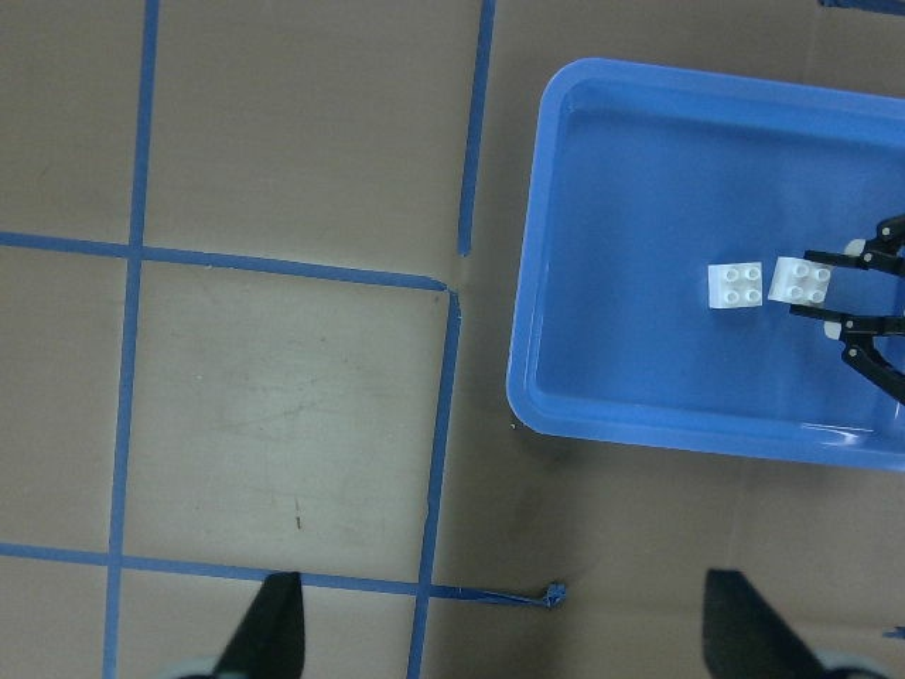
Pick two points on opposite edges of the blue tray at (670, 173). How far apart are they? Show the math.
Actual size ≈ 26.5 cm
Edge pixels: (703, 450), (744, 78)
Size in pixels = √((744 - 703)² + (450 - 78)²) = 374 px
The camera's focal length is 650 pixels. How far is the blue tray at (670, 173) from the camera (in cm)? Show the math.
Depth = focal length · actual size / size in pixels = 650 · 26.5 / 374 = 46.1 cm
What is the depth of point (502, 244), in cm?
49.6
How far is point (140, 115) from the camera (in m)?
0.483
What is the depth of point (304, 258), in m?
0.495
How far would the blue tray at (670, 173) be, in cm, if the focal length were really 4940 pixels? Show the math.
Depth = focal length · actual size / size in pixels = 4940 · 26.5 / 374 = 350.0 cm
